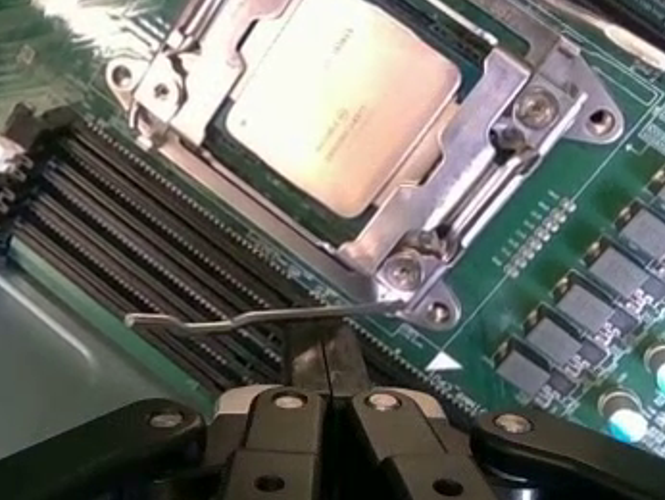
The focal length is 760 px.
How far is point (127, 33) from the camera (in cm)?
18.5
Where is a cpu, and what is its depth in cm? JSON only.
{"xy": [343, 122], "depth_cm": 16.6}
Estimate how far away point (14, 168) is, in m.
0.18
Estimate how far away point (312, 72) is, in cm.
16.6
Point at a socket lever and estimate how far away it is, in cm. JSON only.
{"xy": [225, 325], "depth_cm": 19.0}
